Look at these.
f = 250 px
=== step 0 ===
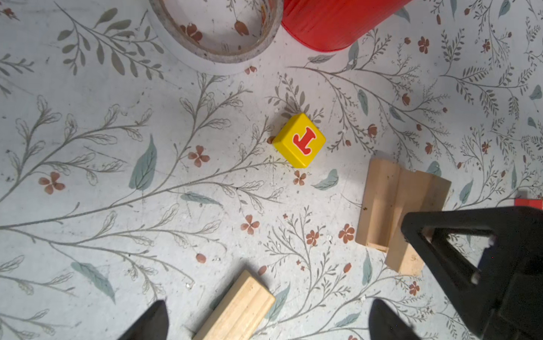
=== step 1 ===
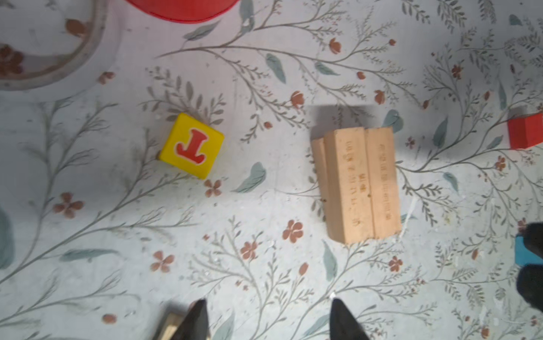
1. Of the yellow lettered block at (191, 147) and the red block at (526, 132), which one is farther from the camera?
In terms of distance to the camera, between the red block at (526, 132) and the yellow lettered block at (191, 147) the larger belongs to the red block.
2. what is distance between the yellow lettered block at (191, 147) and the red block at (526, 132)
The Euclidean distance from the yellow lettered block at (191, 147) to the red block at (526, 132) measures 32.8 centimetres.
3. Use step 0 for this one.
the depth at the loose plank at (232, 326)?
The loose plank at (232, 326) has a depth from the camera of 17.9 centimetres.
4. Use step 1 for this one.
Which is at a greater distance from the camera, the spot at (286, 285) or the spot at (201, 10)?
For the spot at (286, 285) versus the spot at (201, 10), the deeper object is the spot at (286, 285).
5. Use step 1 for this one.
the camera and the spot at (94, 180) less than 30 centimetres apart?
yes
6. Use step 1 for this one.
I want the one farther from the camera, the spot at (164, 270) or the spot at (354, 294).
Looking at the spot at (164, 270) and the spot at (354, 294), the one further back is the spot at (354, 294).
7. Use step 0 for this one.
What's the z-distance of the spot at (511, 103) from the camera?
In camera coordinates, the spot at (511, 103) has a depth of 32.7 centimetres.
